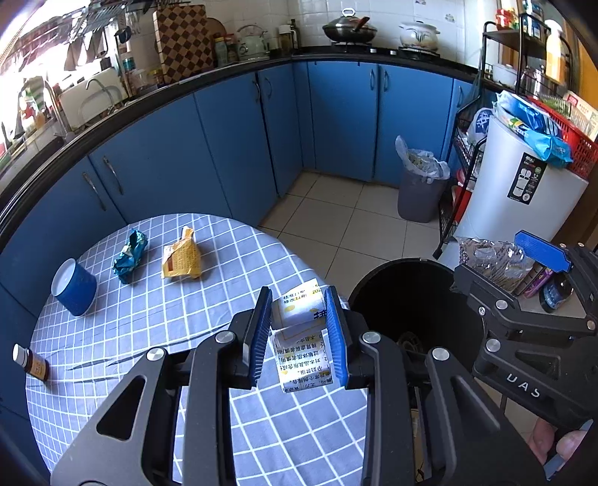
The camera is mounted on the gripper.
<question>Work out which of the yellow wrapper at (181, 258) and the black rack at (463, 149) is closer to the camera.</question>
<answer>yellow wrapper</answer>
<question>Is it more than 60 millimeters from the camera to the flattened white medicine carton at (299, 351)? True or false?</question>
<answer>True.</answer>
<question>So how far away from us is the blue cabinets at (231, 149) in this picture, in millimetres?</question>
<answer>820</answer>
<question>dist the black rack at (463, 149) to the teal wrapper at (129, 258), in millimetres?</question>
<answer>1120</answer>
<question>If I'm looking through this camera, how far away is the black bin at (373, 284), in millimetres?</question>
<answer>332</answer>
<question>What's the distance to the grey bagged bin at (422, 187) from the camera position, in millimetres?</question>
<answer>952</answer>
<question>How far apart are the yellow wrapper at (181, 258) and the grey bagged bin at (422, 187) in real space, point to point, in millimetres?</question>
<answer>1044</answer>
